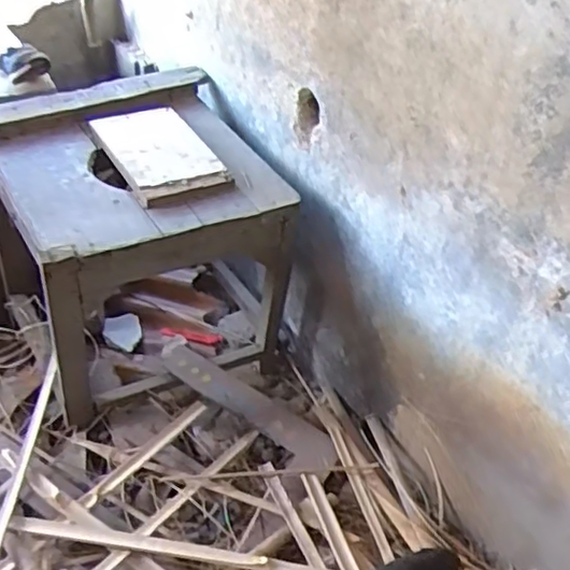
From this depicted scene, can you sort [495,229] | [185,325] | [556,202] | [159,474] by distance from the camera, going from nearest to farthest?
[556,202] < [495,229] < [159,474] < [185,325]

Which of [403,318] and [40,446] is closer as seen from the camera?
[403,318]

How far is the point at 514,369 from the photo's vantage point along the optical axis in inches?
34.60

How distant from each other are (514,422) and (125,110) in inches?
32.83

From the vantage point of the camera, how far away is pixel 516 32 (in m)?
0.730

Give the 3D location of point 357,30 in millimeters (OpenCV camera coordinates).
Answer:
(101, -354, 938)

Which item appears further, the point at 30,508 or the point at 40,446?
the point at 40,446

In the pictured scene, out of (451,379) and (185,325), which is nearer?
(451,379)

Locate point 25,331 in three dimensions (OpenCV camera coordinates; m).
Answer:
(-0.457, 0.082, 1.174)

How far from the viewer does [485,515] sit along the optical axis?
3.377 feet

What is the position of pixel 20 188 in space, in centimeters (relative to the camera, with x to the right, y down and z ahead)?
(-41.0, -14.9, 104.1)

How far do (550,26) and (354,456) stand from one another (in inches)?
28.89

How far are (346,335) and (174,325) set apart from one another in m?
0.403

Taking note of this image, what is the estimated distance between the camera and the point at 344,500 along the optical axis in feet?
3.687

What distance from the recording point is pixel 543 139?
73.9 centimetres

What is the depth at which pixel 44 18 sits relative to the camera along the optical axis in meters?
1.415

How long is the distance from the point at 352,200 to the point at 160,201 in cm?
30.1

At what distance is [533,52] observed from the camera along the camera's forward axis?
0.711 m

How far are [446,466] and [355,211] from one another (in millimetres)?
437

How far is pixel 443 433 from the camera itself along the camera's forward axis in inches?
41.49

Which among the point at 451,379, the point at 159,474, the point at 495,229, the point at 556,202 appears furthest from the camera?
the point at 159,474

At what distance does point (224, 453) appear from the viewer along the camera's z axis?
1140mm

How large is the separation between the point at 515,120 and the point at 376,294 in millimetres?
399
